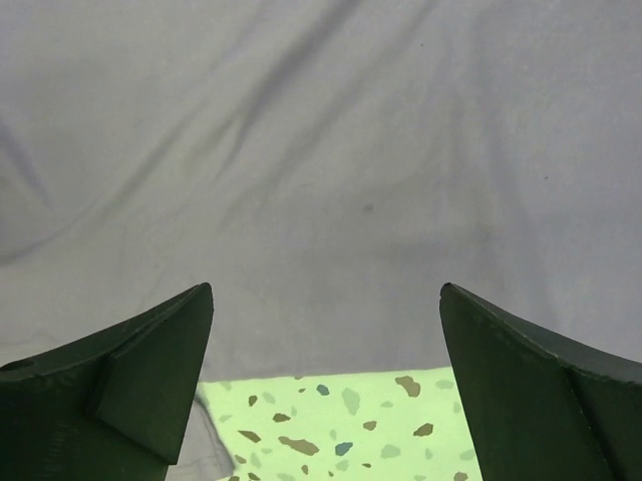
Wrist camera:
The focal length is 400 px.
Seen from the camera, the spot at pixel [157, 310] lies at a depth of 11.2 centimetres.
In camera coordinates, the spot at pixel [155, 346] has a depth of 10.1 centimetres.
The picture puts the spot at pixel [415, 238] at a depth of 25.2 centimetres.
The distance from the camera to the spot at pixel [485, 263] is 24.8 centimetres.
In this image, the depth of the spot at pixel [338, 308] is roughly 27.0 centimetres.
In the real scene, the spot at pixel [415, 238] and the spot at pixel [485, 263] are separated by 4.6 centimetres, point to point.
Relative to the camera, the spot at pixel [66, 97] sits at a depth of 27.2 centimetres.
